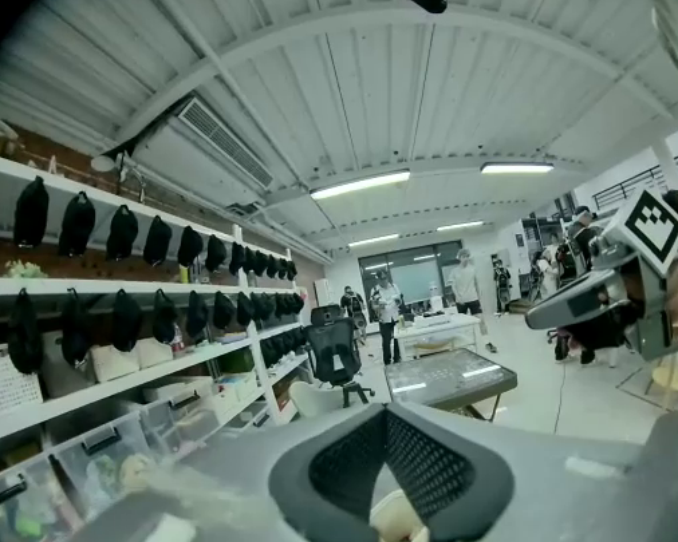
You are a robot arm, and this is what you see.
The photo places pixel [489, 138] at a depth of 1.88 meters.
Measured in 3D, the distance from pixel [341, 179] to pixel [489, 138] is 1.96 meters.
Pixel [192, 249] appears at a camera distance of 1.17 meters.
Of pixel [255, 398] and pixel [201, 363], the more distant from the viewpoint is pixel [201, 363].
As far as I can tell, pixel [235, 423] is 1.19 meters from the camera.
From the viewpoint of this photo, pixel [383, 155] is 2.36 meters away.
